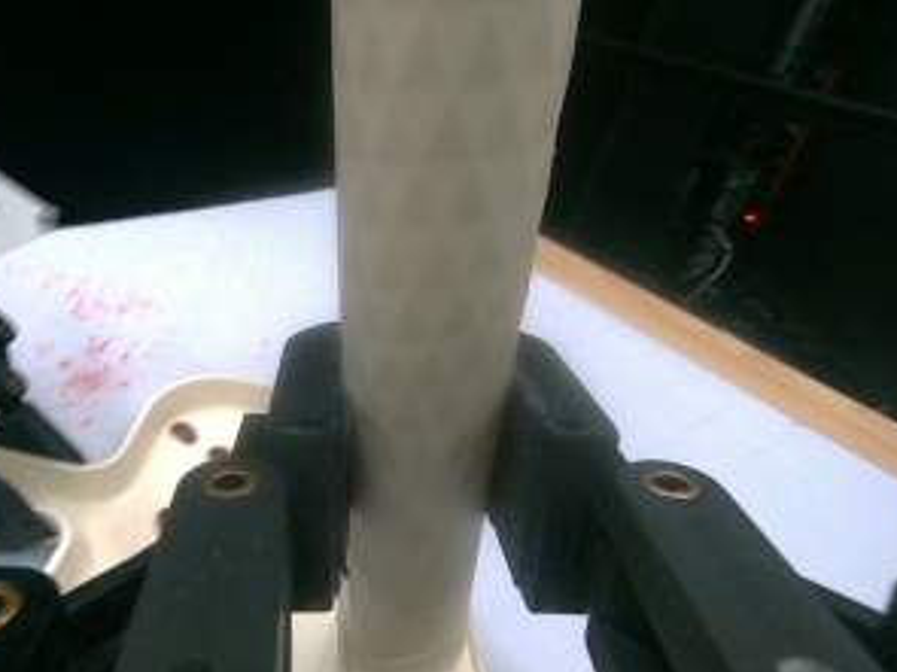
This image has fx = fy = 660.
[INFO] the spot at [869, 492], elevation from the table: 0.0 inches
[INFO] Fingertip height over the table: 5.6 inches
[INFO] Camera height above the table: 8.3 inches
